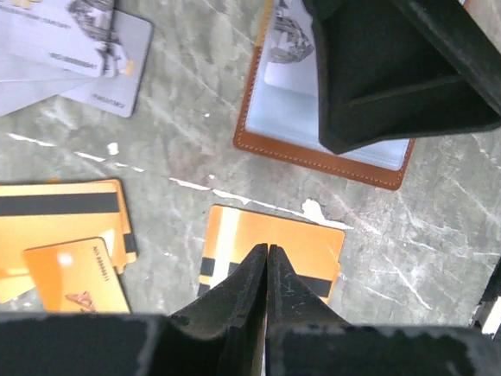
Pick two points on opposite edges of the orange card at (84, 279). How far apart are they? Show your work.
Actual size ≈ 5.4 cm
Opposite edges: (36, 288), (116, 274)
Apparent size = √((116 - 36)² + (288 - 274)²) = 81 px
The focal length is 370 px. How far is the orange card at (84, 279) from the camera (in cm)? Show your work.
Depth = focal length × actual size / apparent size = 370 × 5.4 / 81 = 24.7 cm
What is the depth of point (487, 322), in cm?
25.5
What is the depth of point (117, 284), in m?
0.24
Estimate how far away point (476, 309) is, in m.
0.25
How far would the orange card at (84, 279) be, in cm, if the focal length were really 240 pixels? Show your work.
Depth = focal length × actual size / apparent size = 240 × 5.4 / 81 = 16.0 cm
